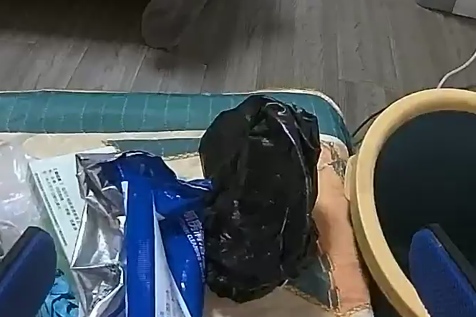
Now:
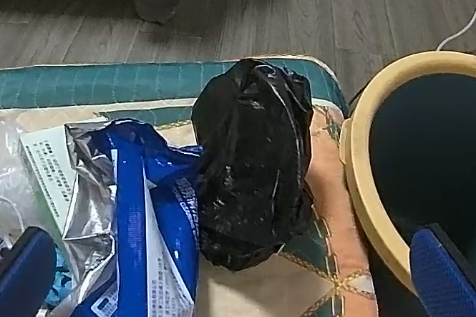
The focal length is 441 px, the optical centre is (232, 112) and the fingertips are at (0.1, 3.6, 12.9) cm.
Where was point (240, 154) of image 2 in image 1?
[248, 189]
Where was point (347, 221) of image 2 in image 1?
[350, 256]
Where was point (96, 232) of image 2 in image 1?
[105, 262]
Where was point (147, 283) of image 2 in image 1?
[154, 314]
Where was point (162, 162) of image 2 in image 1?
[171, 194]
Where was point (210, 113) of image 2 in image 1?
[219, 147]
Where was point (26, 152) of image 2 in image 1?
[34, 178]
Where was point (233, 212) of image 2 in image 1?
[240, 247]
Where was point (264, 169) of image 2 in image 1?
[272, 204]
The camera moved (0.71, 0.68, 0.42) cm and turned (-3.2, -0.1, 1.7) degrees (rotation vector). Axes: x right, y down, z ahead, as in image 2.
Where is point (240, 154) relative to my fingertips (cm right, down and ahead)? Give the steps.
Match in image 1: (248, 189)
Lens distortion: small
With the camera's turn undone = (248, 189) rotated by (3.2, 0.1, -1.7) degrees = (251, 163)
Disparity in x = 251 − 240 = 11 px
Pixels from centre = 251 − 232 = 19 px
Depth = (focal length × move right − pixels from centre × move ahead) / disparity = (441 × 0.71 − 19 × 0.42) / 11 = (313.11 − 7.98) / 11 = 305.13 / 11 = 27.7 cm
Right of the camera = (x − centre x) × depth / focal length = (240 − 232) × 27.7 / 441 = 0.5 cm
Down from the camera = (y − centre y) × depth / focal length = (154 − 112) × 27.7 / 441 = 2.6 cm
Offset = (right, down, depth) − fingertips = (0.5, 2.6, 27.7) − (0.1, 3.6, 12.9) = (0.4, -1.0, 14.8) cm
Would the fingertips close on that exact spot? no
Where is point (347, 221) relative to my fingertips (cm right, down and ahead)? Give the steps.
Match in image 1: (350, 256)
Lens distortion: too large to triangulate
Depth ≈ 30.2 cm
Right of the camera ≈ 8.3 cm
Down from the camera ≈ 7.8 cm
Offset = (right, down, depth) − fingertips = (8.3, 7.8, 30.2) − (0.1, 3.6, 12.9) = (8.2, 4.2, 17.3) cm
Would the fingertips close on that exact spot? no
